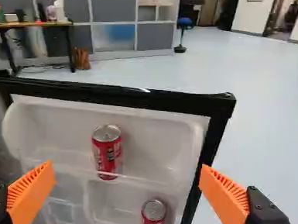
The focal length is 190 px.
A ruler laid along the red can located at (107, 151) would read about 111 mm.
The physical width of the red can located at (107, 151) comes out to 52 mm.
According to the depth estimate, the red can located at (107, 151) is 338 mm from the camera.
